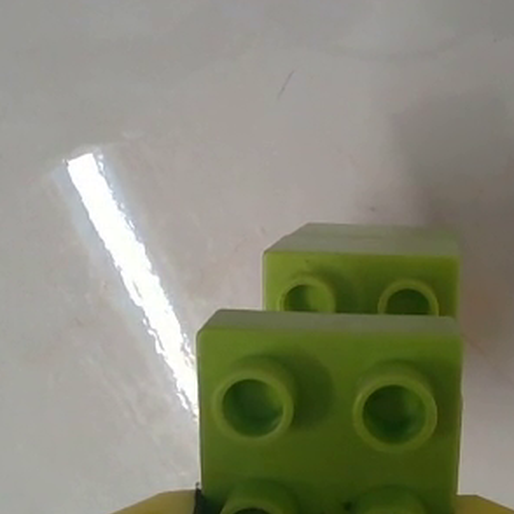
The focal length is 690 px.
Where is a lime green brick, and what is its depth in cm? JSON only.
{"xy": [399, 270], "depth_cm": 12.0}
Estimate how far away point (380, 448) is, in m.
0.08
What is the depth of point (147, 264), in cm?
19.9
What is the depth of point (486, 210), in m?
0.18
